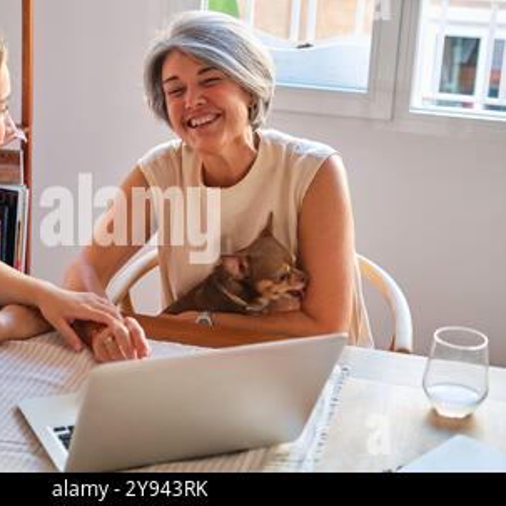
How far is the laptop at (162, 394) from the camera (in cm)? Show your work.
Endpoints: (18, 406), (340, 357)
Actual size ≈ 37.2 cm
Size in the image = √((340 - 18)² + (406 - 357)²) = 326 px
Focal length ≈ 1040 px
Distance from the camera = focal length · actual size / size in the image = 1040 · 37.2 / 326 = 118.7 cm
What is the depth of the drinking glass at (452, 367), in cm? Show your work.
Endpoints: (456, 326), (456, 419)
Actual size ≈ 12.1 cm
Size in the image = 419 - 326 = 93 px
Distance from the camera = focal length · actual size / size in the image = 1040 · 12.1 / 93 = 135.3 cm
